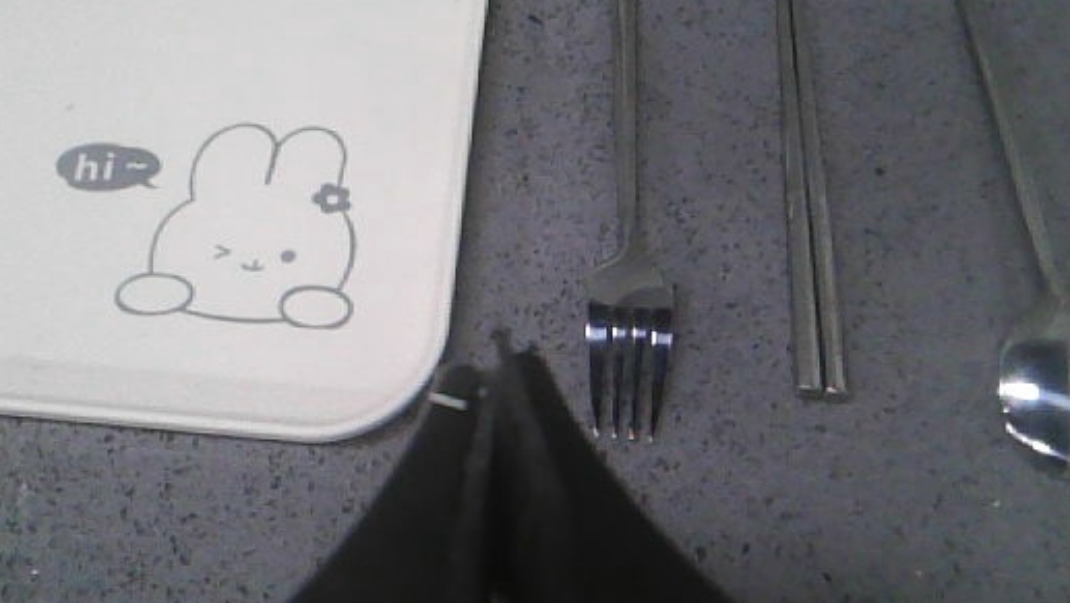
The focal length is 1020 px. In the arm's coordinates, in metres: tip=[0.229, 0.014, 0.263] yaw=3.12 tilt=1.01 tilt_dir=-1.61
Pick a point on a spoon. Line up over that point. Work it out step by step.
Spoon: at (1066, 390)
Where the gripper would land: below the image
Gap right in the image: about 0.157 m
Gap up in the image: about 0.074 m
Image right, in the arm's axes = (cos(yaw), sin(yaw)) = (cos(3.12), sin(3.12)) = (-1.000, 0.022)
Image up, in the arm's axes = (-sin(yaw), cos(yaw)) = (-0.022, -1.000)
Move = gap right * image right + gap up * image up = 0.157 * (-1.000, 0.022) + 0.074 * (-0.022, -1.000) = (-0.159, -0.071) m
Target = tip + move = (0.229, 0.014) + (-0.159, -0.071) = (0.070, -0.057) m
Distance to move = sqrt((-0.159)^2 + (-0.071)^2) = 0.174 m
Already lined up (within 0.02 m)? 0.174 >= 0.02, so no
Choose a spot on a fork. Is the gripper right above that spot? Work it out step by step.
Fork: at (630, 313)
Where the gripper would land: below the image
Gap right in the image: about 0.041 m
Gap up in the image: about 0.097 m
Image right, in the arm's axes = (cos(yaw), sin(yaw)) = (cos(3.12), sin(3.12)) = (-1.000, 0.022)
Image up, in the arm's axes = (-sin(yaw), cos(yaw)) = (-0.022, -1.000)
Move = gap right * image right + gap up * image up = 0.041 * (-1.000, 0.022) + 0.097 * (-0.022, -1.000) = (-0.043, -0.096) m
Target = tip + move = (0.229, 0.014) + (-0.043, -0.096) = (0.186, -0.082) m
Distance to move = sqrt((-0.043)^2 + (-0.096)^2) = 0.105 m
Lined up (within 0.02 m)? 0.105 >= 0.02, so no
